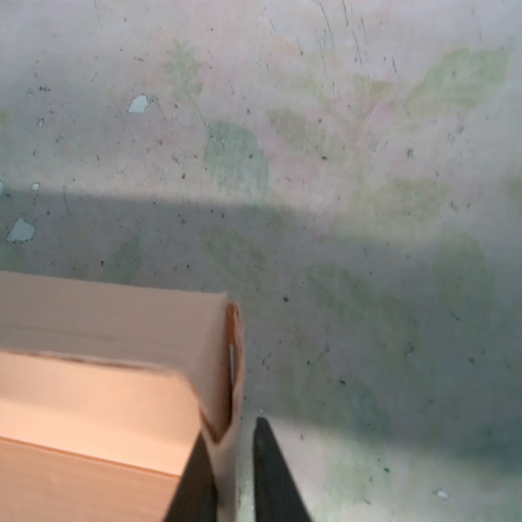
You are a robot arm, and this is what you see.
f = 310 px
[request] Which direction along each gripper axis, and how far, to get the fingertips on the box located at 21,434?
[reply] 10.0 cm to the left / 5.2 cm down / 3.8 cm forward.
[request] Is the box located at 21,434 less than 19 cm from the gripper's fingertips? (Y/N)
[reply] Y.
